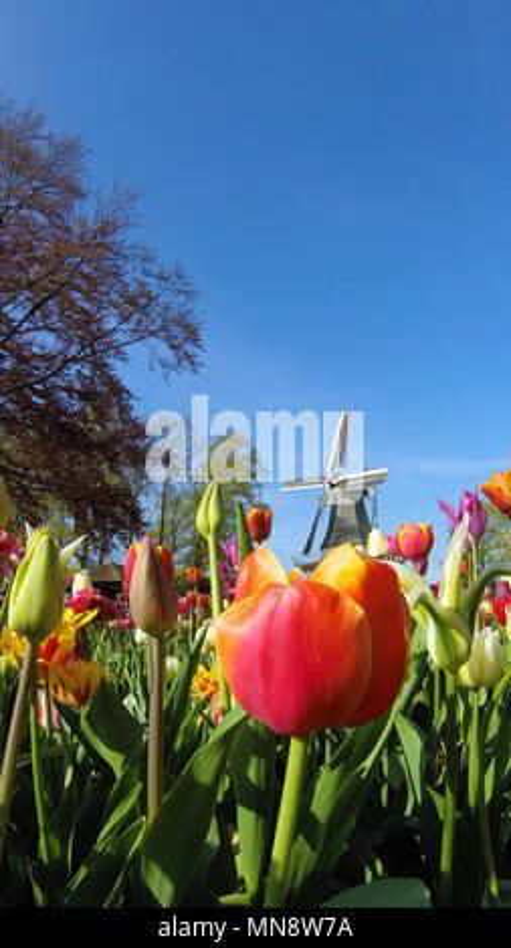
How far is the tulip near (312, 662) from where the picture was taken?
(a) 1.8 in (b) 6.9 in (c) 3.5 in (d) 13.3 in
d
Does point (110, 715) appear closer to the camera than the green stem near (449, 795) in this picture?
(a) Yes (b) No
b
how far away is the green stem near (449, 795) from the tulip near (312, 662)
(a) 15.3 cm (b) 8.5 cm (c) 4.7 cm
a
